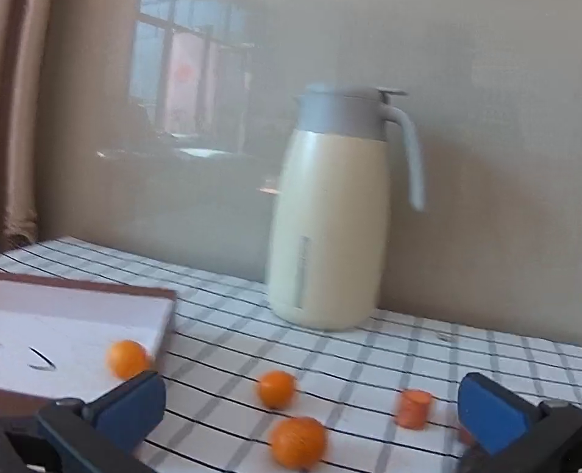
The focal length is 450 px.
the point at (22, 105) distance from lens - 70.0 centimetres
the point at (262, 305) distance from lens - 56.4 centimetres
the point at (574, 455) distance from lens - 7.0 centimetres
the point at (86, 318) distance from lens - 45.2 centimetres
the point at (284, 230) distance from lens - 51.0 centimetres
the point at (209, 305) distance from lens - 54.9 centimetres
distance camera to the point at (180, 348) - 43.4 centimetres
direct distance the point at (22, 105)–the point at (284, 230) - 56.9 centimetres
